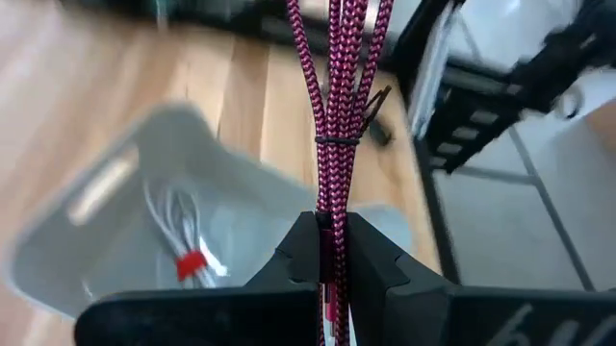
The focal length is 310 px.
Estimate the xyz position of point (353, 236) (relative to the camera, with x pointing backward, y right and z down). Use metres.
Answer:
(-0.085, 0.012, 0.017)

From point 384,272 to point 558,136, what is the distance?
2.702m

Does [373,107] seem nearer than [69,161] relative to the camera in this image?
No

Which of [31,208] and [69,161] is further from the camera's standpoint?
[69,161]

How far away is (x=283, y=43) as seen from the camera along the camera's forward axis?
0.400 m

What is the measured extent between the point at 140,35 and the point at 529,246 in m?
1.777

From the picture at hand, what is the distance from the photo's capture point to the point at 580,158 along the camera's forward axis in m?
2.070

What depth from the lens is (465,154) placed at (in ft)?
1.945

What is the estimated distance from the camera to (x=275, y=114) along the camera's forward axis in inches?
13.46

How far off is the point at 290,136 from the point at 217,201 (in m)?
0.108

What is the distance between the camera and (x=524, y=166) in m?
1.841

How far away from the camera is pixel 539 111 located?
1.642 feet

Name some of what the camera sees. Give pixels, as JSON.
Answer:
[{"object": "whitish cable", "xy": [183, 244]}]

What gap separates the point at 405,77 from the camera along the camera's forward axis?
1.378 feet

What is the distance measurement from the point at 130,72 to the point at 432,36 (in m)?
0.339

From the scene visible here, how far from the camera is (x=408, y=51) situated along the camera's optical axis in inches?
15.84

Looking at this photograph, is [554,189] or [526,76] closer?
[526,76]

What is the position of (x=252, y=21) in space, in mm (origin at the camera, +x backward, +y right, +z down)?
(-382, -71, -190)
